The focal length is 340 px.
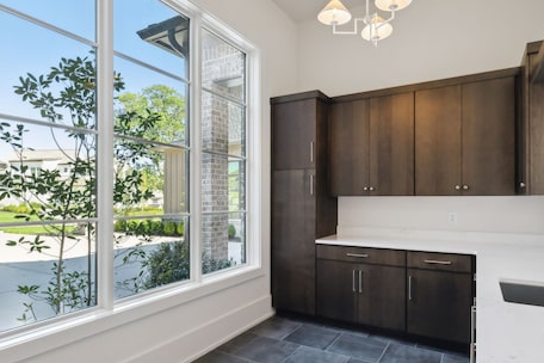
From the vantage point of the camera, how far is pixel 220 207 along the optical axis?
3276mm

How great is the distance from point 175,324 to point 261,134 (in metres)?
2.03

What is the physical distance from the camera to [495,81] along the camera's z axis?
2.91 meters

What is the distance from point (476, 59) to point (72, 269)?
3.95 m

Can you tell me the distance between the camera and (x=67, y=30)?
85.2 inches

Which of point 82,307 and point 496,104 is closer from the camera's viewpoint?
point 82,307

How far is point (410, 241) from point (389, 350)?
3.51 feet

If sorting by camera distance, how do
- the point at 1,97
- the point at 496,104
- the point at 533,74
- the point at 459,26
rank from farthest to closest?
the point at 459,26 > the point at 496,104 > the point at 533,74 > the point at 1,97

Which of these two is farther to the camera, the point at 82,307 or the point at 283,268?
the point at 283,268

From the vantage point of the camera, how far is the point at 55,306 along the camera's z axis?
2.01 m

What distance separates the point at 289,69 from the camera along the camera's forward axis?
167 inches

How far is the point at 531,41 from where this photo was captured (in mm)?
3144

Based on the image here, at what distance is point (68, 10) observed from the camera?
7.19ft

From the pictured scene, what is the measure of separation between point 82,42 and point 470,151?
3152mm

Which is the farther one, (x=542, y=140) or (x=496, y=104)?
(x=496, y=104)

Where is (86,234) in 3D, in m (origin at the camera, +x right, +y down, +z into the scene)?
(-1.15, 0.34, 2.17)

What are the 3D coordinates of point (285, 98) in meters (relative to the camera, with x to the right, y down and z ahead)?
(0.16, -0.90, 3.73)

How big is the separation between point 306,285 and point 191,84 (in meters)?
2.25

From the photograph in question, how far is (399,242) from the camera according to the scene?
321 cm

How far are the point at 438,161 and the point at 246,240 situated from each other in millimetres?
2096

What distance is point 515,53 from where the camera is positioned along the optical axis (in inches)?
126

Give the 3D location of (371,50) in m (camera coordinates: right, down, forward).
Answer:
(1.17, -1.51, 3.91)

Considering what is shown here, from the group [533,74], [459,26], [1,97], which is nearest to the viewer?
[1,97]
